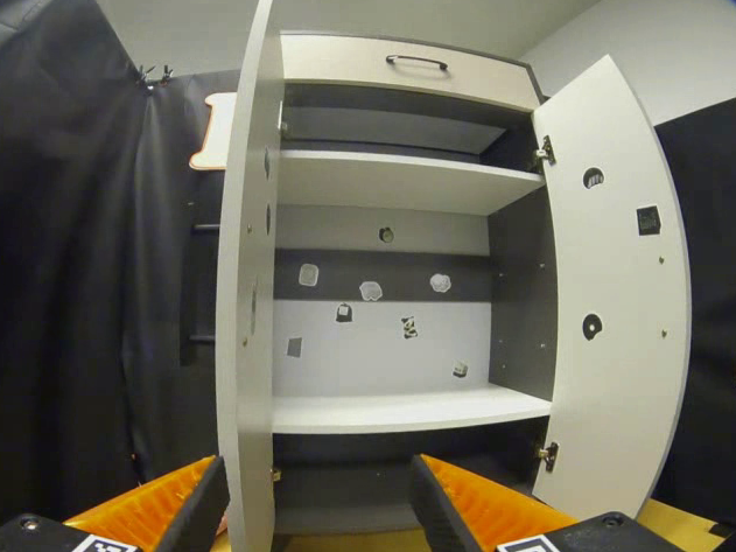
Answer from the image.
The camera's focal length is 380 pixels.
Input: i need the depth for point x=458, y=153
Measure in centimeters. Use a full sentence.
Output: Looking through the camera, point x=458, y=153 is about 84.0 cm away.
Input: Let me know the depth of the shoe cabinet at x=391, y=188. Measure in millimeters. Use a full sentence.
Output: Relative to the camera, the shoe cabinet at x=391, y=188 sits at a depth of 671 mm.
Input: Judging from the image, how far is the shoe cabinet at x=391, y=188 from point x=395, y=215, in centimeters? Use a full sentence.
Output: The distance from the shoe cabinet at x=391, y=188 to point x=395, y=215 is 14.3 cm.
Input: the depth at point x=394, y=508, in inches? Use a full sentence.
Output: From where the picture was taken, point x=394, y=508 is about 21.1 in away.
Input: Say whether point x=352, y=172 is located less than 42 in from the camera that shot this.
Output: yes
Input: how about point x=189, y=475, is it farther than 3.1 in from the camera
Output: yes
